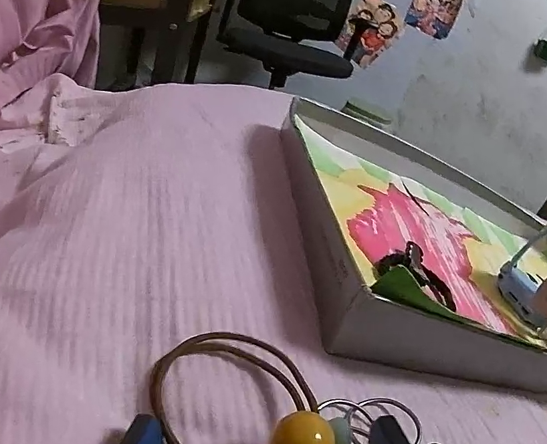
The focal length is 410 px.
Tell me the distance between the camera and the pink bedsheet at [18, 267]. [centimeters] No need to be exact. Say it as you would aloud. -> fifteen centimetres
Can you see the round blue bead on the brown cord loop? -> The round bead there is yellow, not blue.
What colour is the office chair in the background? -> The office chair is black.
Compute the depth of the point at [419, 194] in camera coordinates. [centimeters] No need to be exact. Say it as you would aloud. -> thirty-seven centimetres
Need the closer of the yellow bead at [303, 441] and the point at [426, 20] to the camera. -> the yellow bead at [303, 441]
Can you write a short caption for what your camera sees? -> A shallow box with a colourful lining sits on a bed, with a chair and posters in the background.
